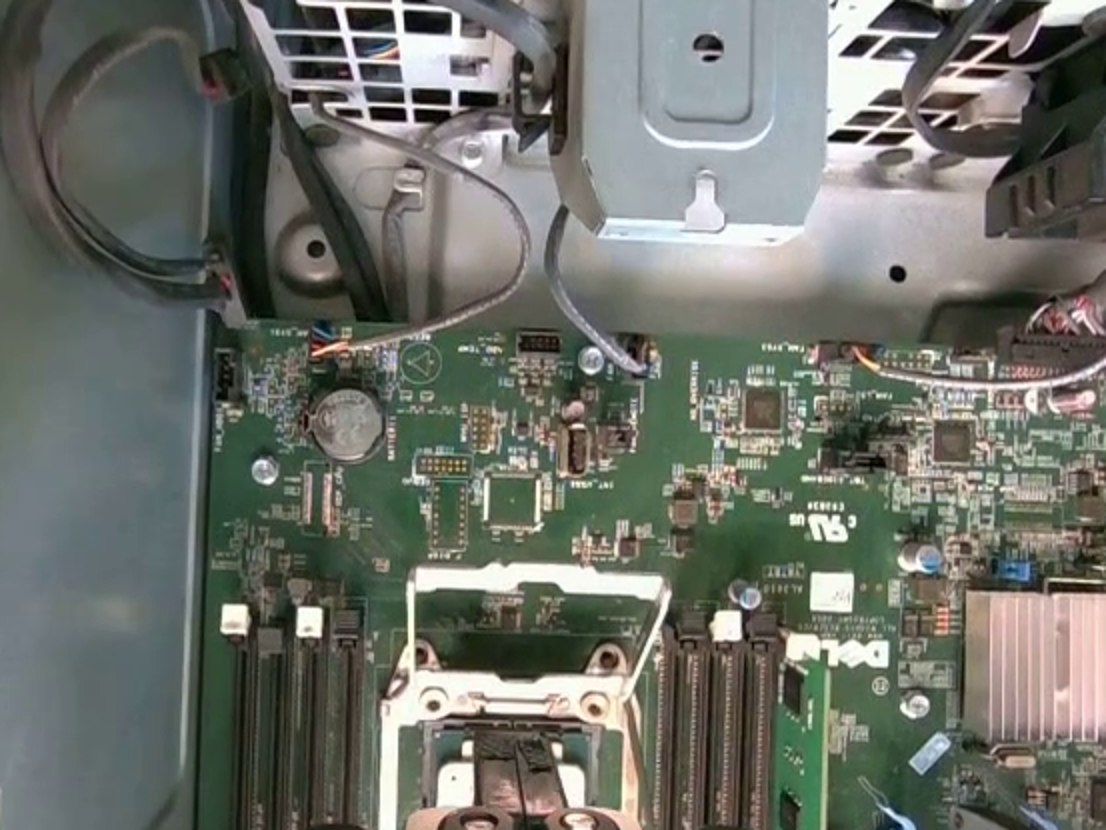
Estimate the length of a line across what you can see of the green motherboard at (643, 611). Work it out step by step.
Real size ~ 24.3 cm
Endpoints: (204, 595), (1041, 627)
Apparent size = sqrt((1041 - 204)**2 + (627 - 595)**2) = 838 px
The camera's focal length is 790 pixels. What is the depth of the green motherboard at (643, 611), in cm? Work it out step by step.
Distance from the camera = focal length * real size / apparent size = 790 * 24.3 / 838 = 22.9 cm
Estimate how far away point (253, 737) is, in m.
0.227
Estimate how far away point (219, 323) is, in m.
0.230
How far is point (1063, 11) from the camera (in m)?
0.167
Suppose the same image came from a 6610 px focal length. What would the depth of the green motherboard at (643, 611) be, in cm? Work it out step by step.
Distance from the camera = focal length * real size / apparent size = 6610 * 24.3 / 838 = 191.7 cm
